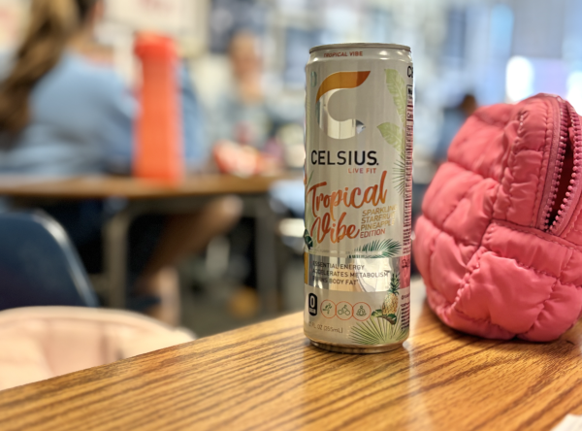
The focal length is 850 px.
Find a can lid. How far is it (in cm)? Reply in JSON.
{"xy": [360, 46], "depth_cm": 44.0}
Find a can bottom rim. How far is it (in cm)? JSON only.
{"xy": [356, 349], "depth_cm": 45.6}
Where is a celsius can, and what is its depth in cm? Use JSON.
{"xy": [359, 195], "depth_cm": 44.7}
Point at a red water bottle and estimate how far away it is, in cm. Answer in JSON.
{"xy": [158, 112], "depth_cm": 127.0}
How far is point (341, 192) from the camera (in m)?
0.450
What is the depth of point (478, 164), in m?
0.506
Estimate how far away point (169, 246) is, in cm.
167.0
